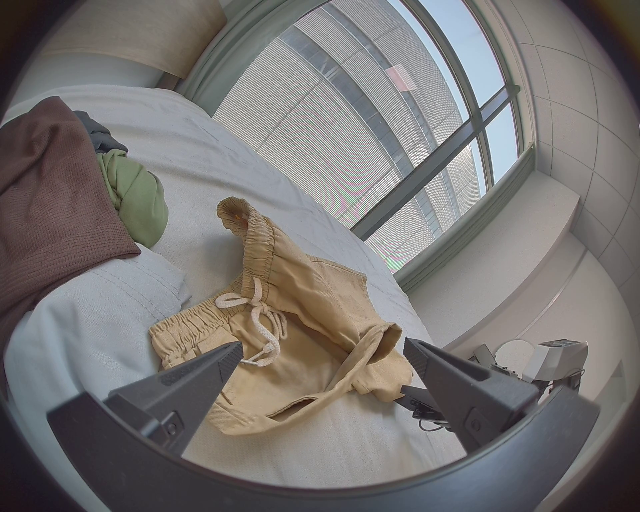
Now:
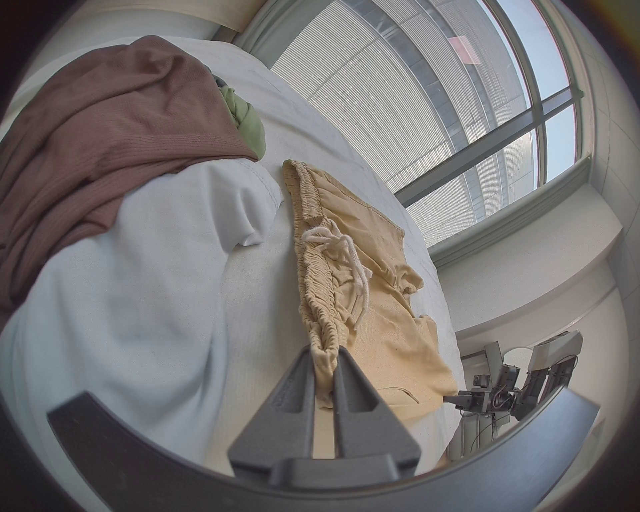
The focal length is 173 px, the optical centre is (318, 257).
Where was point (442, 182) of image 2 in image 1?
[396, 209]
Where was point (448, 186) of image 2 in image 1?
[402, 210]
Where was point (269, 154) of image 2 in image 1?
[176, 227]
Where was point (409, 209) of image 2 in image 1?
[368, 240]
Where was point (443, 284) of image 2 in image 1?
[417, 306]
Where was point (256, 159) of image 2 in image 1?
[137, 252]
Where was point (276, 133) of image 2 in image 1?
[195, 193]
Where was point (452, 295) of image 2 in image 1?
[429, 314]
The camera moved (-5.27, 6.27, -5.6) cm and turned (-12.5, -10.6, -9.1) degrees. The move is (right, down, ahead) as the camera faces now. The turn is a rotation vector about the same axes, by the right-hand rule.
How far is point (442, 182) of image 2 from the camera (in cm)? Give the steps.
Match in image 1: (396, 209)
Lens distortion: too large to triangulate
Depth ≈ 109.0 cm
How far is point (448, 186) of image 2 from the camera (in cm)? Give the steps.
Match in image 1: (402, 210)
Lens distortion: too large to triangulate
Depth ≈ 118.4 cm
